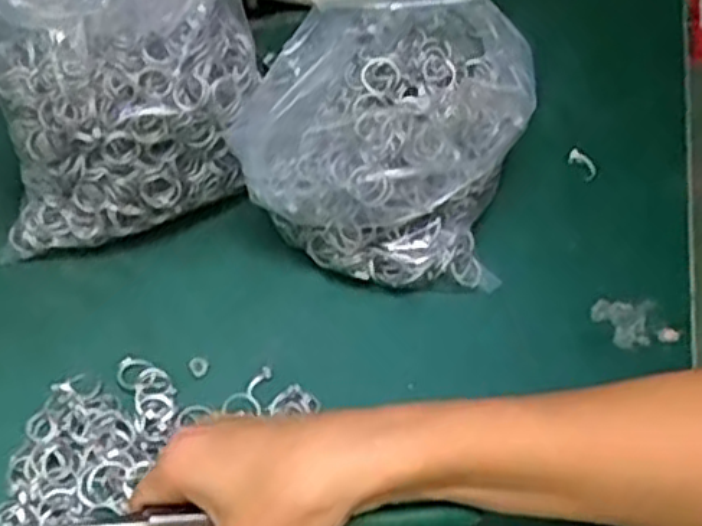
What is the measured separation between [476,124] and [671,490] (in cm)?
23.1

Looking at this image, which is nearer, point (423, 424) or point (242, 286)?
point (423, 424)

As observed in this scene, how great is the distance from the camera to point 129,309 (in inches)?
20.40

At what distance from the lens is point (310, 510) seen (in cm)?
33.0

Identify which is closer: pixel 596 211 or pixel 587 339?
pixel 587 339

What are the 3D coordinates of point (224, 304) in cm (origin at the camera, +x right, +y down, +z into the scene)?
(-7.2, 2.4, 51.4)

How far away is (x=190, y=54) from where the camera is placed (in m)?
0.482

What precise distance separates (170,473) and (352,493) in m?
0.074

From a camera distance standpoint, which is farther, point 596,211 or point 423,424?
point 596,211

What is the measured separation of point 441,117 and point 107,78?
175 millimetres

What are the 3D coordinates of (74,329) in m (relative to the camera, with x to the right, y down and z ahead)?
(-0.156, 0.038, 0.513)

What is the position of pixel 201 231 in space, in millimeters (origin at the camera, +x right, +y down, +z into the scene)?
(-90, -19, 547)

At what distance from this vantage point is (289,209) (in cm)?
49.6

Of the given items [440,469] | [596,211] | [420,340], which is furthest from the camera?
[596,211]

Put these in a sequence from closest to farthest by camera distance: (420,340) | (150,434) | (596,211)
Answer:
(150,434)
(420,340)
(596,211)

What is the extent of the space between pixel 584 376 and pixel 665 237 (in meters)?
0.109

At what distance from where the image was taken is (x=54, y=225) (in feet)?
1.752

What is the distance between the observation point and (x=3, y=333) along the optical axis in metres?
0.517

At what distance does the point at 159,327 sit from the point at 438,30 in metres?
0.234

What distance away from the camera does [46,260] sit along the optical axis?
1.808 feet

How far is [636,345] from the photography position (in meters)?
0.476

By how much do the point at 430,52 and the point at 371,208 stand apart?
0.109 metres

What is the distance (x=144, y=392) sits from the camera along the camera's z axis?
0.481 metres
